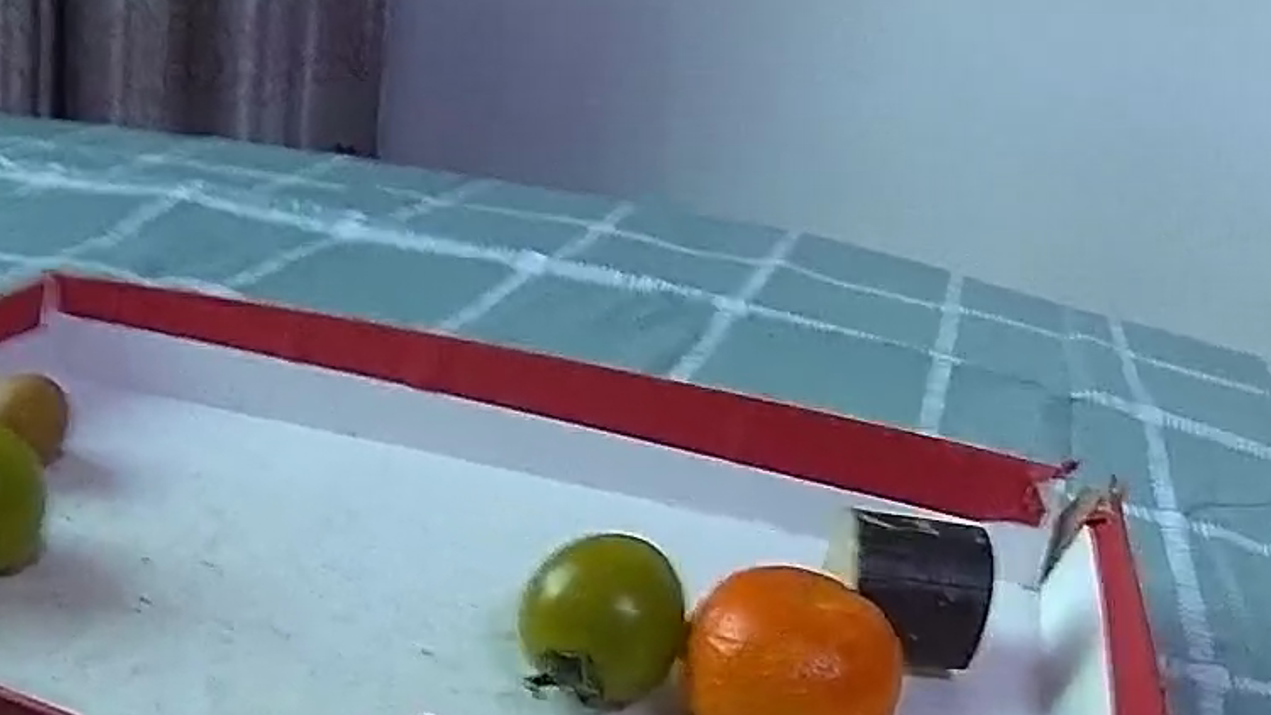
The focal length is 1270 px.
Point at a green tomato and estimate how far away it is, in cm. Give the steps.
Location: (605, 609)
Opposite edges: (602, 534), (602, 707)
Size in pixels = 707 - 534 = 173 px
Actual size ≈ 3.5 cm
Distance = focal length × actual size / size in pixels = 1270 × 3.5 / 173 = 25.7 cm
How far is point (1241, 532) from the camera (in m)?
0.38
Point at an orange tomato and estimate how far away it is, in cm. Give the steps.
Location: (793, 663)
Opposite edges: (685, 670), (904, 670)
Size in pixels = 904 - 685 = 219 px
Actual size ≈ 4.4 cm
Distance = focal length × actual size / size in pixels = 1270 × 4.4 / 219 = 25.5 cm
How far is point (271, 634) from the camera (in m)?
0.28
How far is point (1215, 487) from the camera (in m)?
0.41
